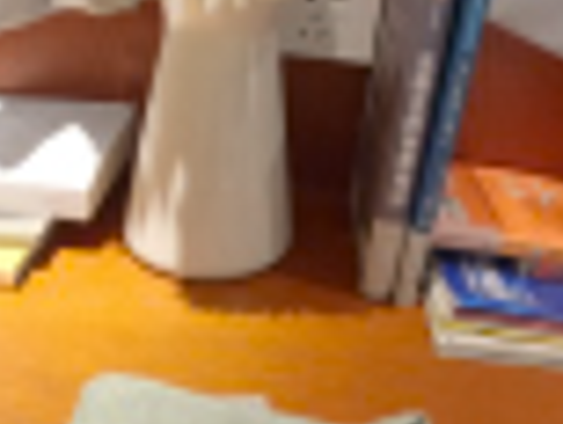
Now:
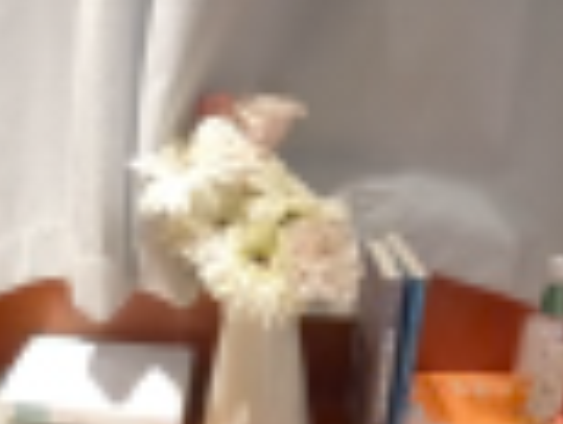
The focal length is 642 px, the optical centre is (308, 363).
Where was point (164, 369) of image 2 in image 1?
[85, 128]
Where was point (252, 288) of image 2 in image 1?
out of view
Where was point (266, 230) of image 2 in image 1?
out of view
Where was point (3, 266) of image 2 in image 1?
out of view
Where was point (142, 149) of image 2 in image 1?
out of view
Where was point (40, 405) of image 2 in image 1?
out of view
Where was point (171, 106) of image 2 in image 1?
out of view
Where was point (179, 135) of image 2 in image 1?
out of view
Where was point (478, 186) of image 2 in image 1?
out of view
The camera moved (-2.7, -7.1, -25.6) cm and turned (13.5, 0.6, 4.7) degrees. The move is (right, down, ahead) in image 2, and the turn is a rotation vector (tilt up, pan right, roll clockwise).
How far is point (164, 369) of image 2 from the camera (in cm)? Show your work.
In image 1: (85, 128)
Lens distortion: too large to triangulate
Depth by eye ≈ 77.5 cm
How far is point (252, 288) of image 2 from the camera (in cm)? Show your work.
In image 1: out of view, so can't triangulate
Depth by eye ≈ 56.0 cm
